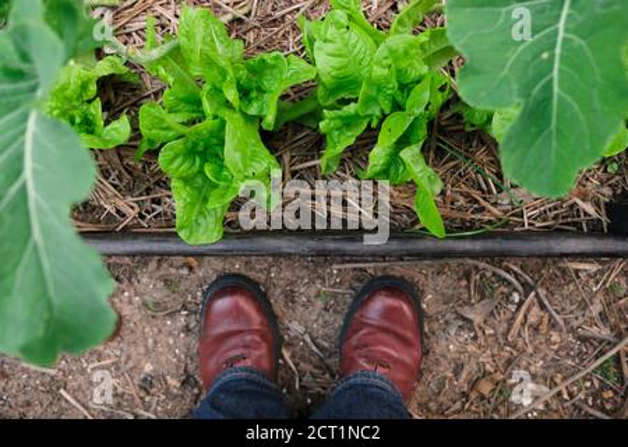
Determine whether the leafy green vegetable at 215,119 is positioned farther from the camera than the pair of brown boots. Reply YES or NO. NO.
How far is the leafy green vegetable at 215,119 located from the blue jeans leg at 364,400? Roughly 41 centimetres.
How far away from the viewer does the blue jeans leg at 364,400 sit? Around 121 centimetres.
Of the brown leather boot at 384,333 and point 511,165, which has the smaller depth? It's point 511,165.
